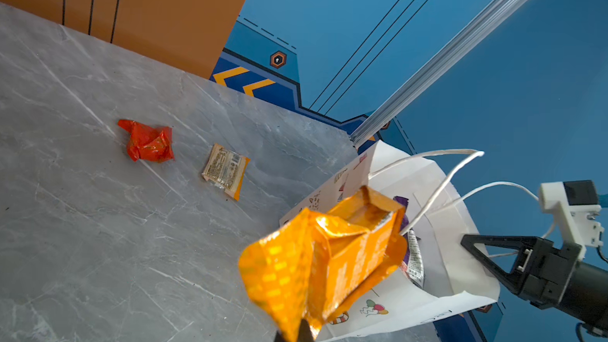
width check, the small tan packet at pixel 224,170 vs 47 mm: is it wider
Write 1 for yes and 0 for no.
1
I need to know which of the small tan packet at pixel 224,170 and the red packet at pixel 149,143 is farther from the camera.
Farther: the small tan packet
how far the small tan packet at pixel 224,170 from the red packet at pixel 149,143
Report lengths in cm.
Around 13.5 cm, point to point.
